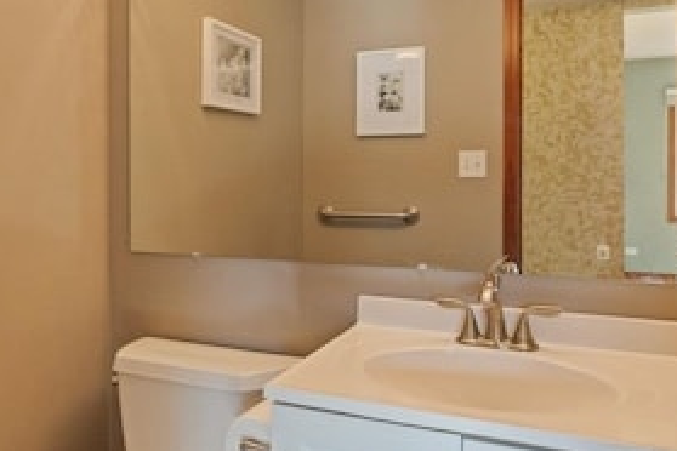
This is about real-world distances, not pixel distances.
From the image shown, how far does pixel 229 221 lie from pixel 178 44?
1.78 ft

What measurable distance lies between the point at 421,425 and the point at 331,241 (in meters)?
0.65

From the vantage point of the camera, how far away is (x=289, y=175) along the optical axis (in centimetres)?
166

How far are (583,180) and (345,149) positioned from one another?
1.87ft

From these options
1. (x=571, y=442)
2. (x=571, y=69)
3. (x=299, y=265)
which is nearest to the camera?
(x=571, y=442)

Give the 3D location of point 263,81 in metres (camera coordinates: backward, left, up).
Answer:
(-1.66, 0.22, 0.42)

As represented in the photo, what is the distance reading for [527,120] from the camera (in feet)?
4.74

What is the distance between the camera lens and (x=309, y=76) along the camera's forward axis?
1603 mm

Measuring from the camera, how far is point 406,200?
1558 mm

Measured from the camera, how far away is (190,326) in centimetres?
177

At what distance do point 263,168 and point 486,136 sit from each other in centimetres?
61

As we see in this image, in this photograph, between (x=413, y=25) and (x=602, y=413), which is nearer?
(x=602, y=413)

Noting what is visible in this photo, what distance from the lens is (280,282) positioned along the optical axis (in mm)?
1673

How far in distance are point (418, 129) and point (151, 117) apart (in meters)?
0.79

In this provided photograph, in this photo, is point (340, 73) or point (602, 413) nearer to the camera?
point (602, 413)

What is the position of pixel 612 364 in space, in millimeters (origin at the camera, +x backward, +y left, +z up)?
(-1323, -539, -264)

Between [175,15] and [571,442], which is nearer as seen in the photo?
[571,442]

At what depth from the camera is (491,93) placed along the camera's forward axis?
4.81 feet

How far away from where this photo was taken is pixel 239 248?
1.70 meters

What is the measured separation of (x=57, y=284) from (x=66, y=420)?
386 millimetres

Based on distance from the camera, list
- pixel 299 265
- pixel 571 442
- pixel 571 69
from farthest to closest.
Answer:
pixel 299 265 > pixel 571 69 > pixel 571 442

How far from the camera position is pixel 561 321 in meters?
1.40

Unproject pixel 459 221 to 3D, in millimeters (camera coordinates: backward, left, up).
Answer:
(-1517, -284, 23)
